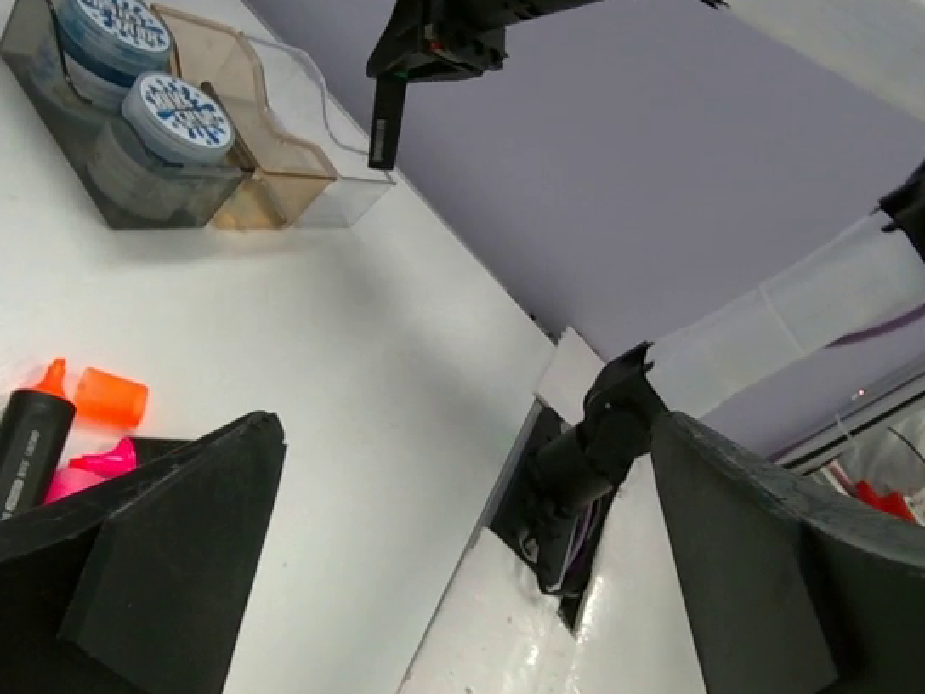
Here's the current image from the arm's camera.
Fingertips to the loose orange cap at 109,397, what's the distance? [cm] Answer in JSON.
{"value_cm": 26.0}
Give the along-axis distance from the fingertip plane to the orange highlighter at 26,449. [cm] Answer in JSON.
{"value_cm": 6.7}
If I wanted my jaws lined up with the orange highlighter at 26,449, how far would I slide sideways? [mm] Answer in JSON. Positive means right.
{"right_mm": -197}
